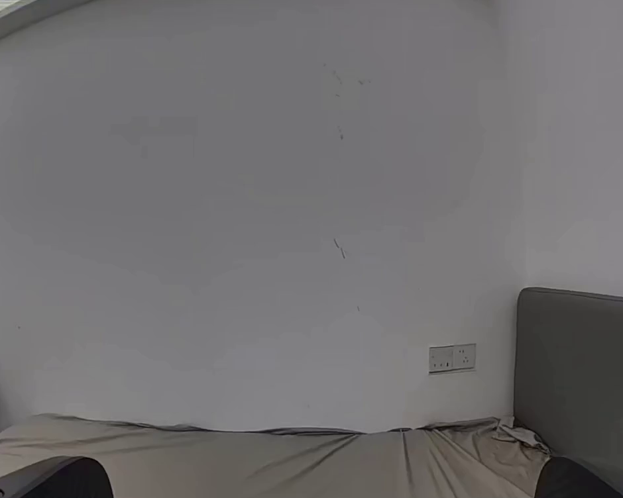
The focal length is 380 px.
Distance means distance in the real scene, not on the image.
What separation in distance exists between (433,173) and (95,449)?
1503mm

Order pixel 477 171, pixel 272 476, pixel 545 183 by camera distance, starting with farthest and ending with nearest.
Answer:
pixel 477 171 > pixel 545 183 > pixel 272 476

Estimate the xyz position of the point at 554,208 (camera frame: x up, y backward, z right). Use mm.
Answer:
(150, -1065, 788)

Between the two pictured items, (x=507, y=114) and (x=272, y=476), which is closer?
(x=272, y=476)

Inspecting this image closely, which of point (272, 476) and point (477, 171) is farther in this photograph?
point (477, 171)

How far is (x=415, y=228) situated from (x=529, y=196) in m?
0.453

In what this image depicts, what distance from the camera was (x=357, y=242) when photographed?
1259 millimetres

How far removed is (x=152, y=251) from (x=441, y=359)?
3.588ft

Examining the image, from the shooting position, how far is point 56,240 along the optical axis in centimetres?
128.2

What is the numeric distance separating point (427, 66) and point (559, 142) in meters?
0.561

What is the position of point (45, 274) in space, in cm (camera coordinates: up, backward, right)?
(-7.8, -127.9, -107.2)

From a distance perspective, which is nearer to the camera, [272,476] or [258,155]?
[272,476]

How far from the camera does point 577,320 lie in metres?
0.845

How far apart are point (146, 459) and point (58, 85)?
1525 mm

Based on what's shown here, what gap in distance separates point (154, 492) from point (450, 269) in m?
1.161

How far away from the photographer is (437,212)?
125.7cm

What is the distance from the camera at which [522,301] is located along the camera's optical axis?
117.9 cm

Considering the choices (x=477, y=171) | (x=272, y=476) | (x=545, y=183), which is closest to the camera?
(x=272, y=476)

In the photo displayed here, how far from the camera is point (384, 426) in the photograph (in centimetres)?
123.1

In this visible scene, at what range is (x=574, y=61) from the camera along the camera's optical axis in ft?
2.826

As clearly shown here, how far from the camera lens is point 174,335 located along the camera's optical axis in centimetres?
125.8

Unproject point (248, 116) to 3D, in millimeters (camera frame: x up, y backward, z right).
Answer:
(474, -1283, -224)

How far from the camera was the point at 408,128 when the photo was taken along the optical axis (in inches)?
50.04
